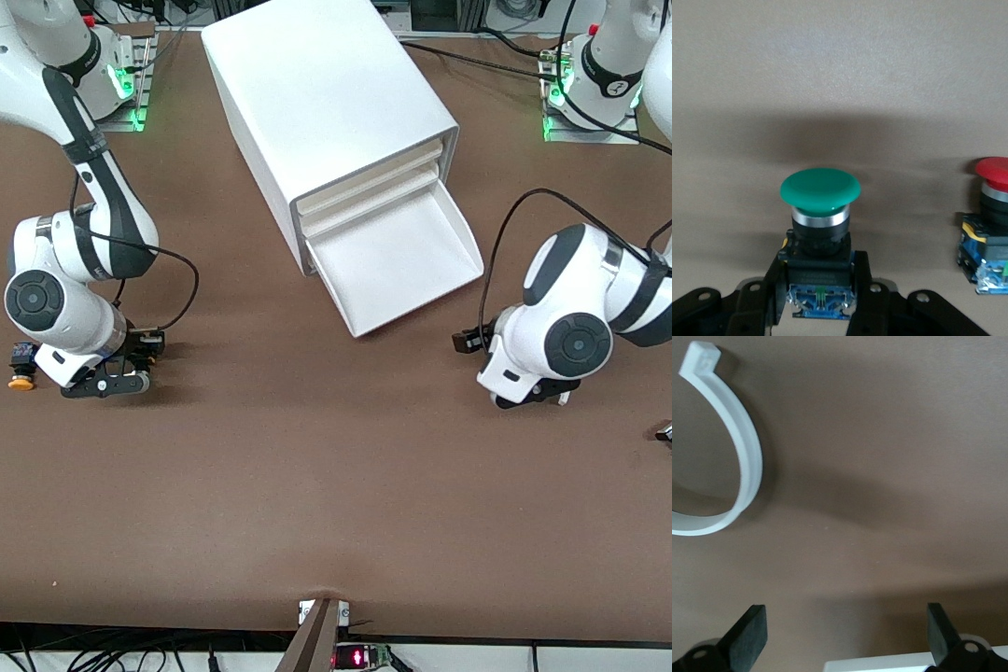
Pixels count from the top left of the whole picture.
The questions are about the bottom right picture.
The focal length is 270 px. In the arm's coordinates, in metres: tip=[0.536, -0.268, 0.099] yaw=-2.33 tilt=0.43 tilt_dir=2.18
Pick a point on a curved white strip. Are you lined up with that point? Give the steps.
Curved white strip: at (744, 462)
Where the gripper would land: (864, 518)
Offset right in the image ~ -0.092 m
Offset up in the image ~ 0.063 m
Image right, in the arm's axes = (cos(yaw), sin(yaw)) = (cos(-2.33), sin(-2.33)) = (-0.688, -0.725)
Image up, in the arm's axes = (-sin(yaw), cos(yaw)) = (0.725, -0.688)
Move = offset right * image right + offset up * image up = -0.092 * (-0.688, -0.725) + 0.063 * (0.725, -0.688) = (0.109, 0.023) m
Goal = tip + move = (0.536, -0.268) + (0.109, 0.023) = (0.645, -0.245) m
Distance to move = sqrt(0.109**2 + 0.023**2) = 0.111 m
Lined up (within 0.02 m)? 0.111 >= 0.02, so no
